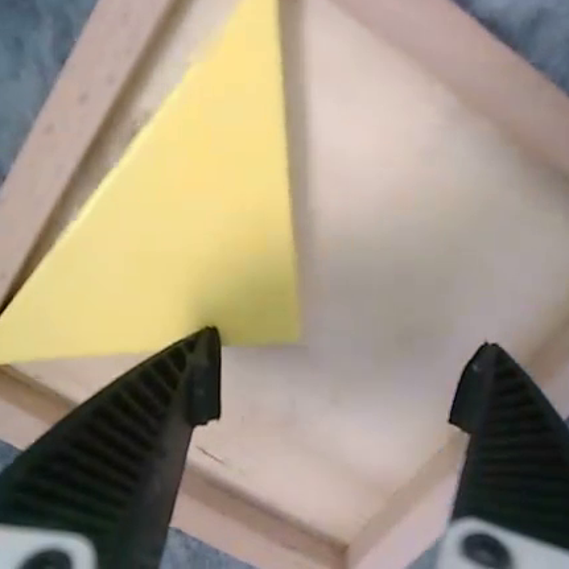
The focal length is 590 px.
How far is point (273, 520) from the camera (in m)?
0.15
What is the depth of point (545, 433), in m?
0.09
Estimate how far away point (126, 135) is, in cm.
11.3
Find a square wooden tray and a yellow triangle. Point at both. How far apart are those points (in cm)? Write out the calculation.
Square wooden tray: at (470, 211), depth ~ 12.0 cm
Yellow triangle: at (180, 246), depth ~ 11.4 cm
Offset across the image ~ 5.8 cm
Depth offset = 12.0 - 11.4 = 0.6 cm
Distance = sqrt(offset across the image**2 + depth offset**2) = sqrt(5.8**2 + 0.6**2) = 5.8 cm
